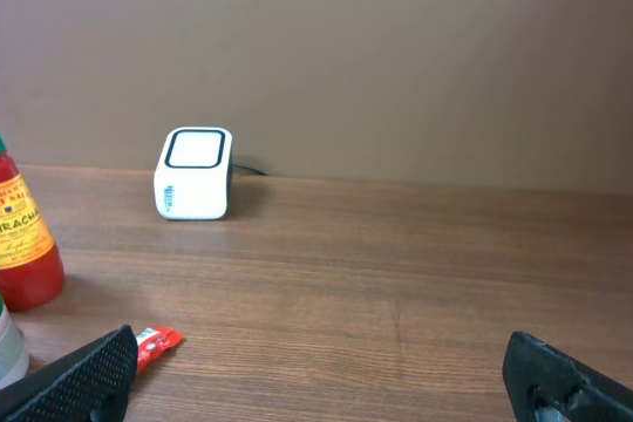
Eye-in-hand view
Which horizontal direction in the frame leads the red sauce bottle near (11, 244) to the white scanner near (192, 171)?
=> Right
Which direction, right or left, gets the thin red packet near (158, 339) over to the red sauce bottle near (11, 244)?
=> Left
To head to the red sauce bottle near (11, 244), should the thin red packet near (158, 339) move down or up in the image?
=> Up
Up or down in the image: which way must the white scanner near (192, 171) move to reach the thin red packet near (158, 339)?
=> Down
